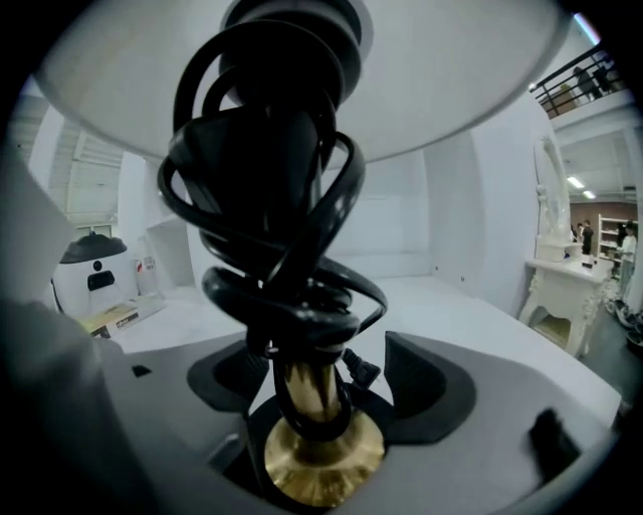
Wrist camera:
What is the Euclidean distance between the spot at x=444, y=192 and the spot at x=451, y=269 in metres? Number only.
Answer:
0.235
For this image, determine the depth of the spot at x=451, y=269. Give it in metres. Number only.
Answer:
0.375
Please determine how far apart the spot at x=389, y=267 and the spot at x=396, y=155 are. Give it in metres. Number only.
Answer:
0.408
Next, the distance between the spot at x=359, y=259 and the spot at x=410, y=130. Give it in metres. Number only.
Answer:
0.491
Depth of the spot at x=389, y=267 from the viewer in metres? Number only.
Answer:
0.506
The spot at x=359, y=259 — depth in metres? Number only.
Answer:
0.517
